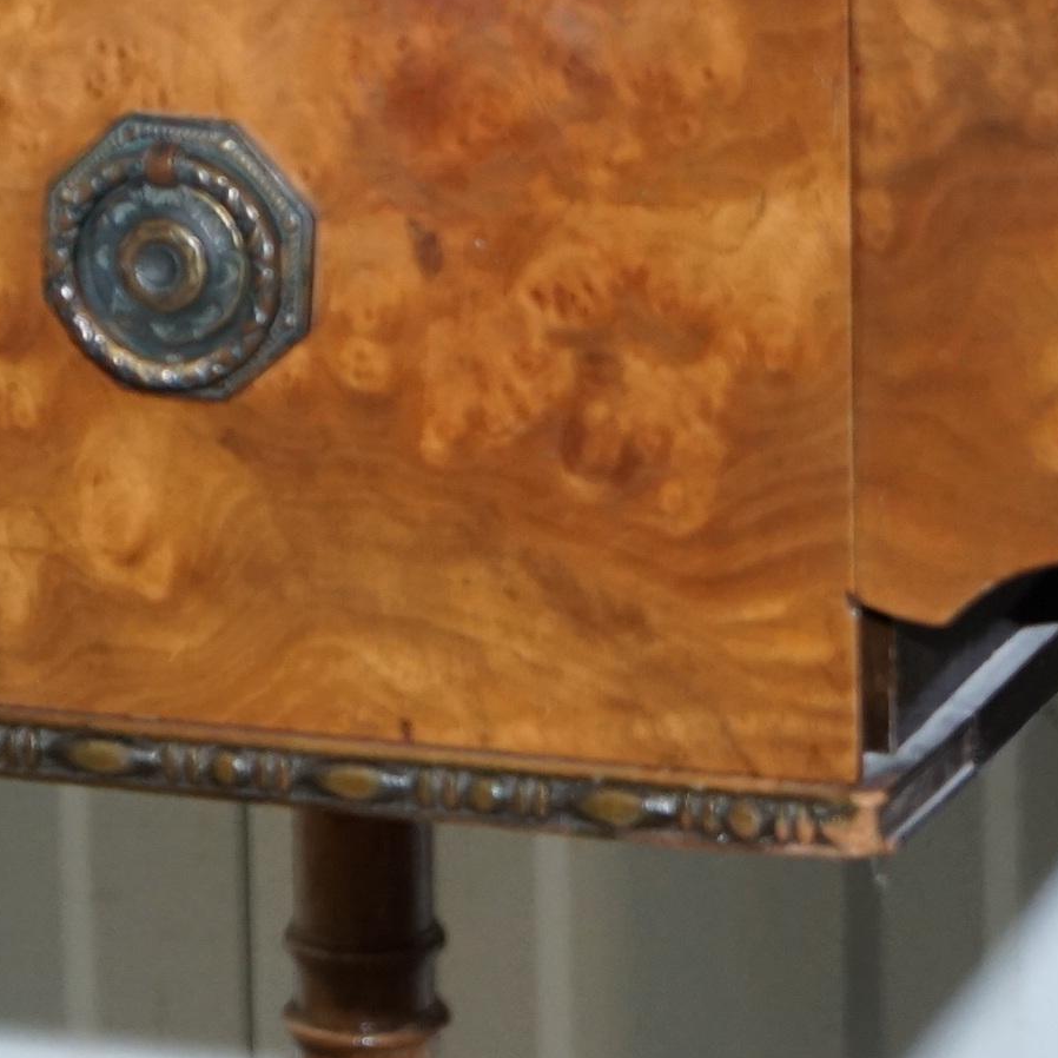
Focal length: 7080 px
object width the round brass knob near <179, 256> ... 0.05 meters
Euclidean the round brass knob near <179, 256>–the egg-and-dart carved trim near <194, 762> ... 0.10 meters
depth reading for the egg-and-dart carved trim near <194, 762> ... 1.36 meters
